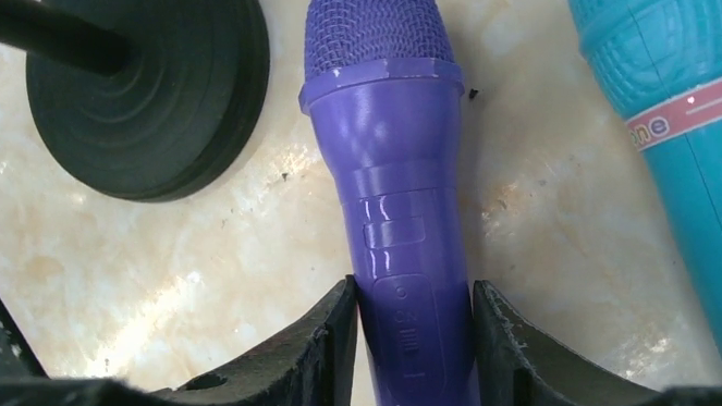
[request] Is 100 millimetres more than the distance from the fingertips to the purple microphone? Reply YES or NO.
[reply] YES
